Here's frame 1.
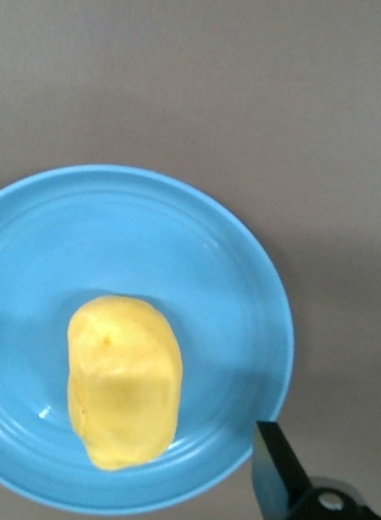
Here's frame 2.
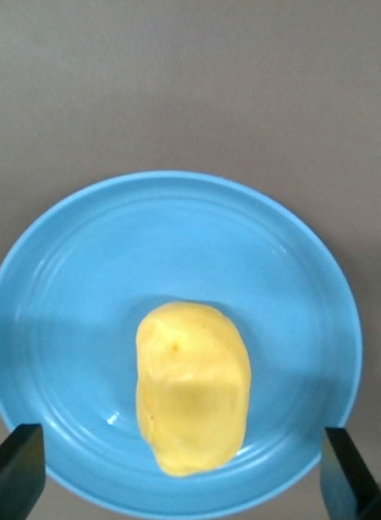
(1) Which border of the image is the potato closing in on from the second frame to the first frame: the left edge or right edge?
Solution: Left edge
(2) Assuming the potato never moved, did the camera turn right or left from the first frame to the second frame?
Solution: Left
